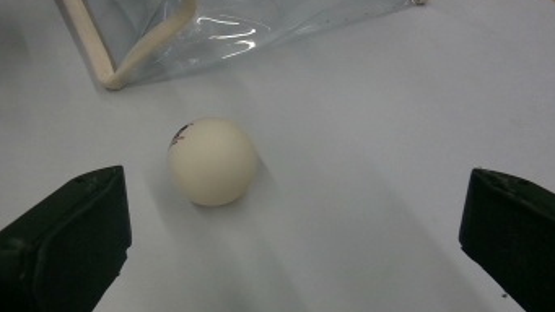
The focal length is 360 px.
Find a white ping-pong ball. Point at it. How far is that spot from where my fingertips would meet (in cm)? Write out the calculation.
Where the fingertips would meet: at (292, 179), depth ≈ 11.2 cm
White ping-pong ball: at (212, 161), depth ≈ 14.3 cm
Ahead = object depth - fingertip depth = 14.3 - 11.2 = 3.1 cm
Right of the fingertips ≈ -3.0 cm
Down from the fingertips ≈ -0.5 cm
Total distance = √(ahead² + right² + down²) = √(3.1² + (-3.0)² + (-0.5)²) = 4.3 cm
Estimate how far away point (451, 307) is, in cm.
15.2
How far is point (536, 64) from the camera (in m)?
0.248
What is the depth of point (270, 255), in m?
0.158
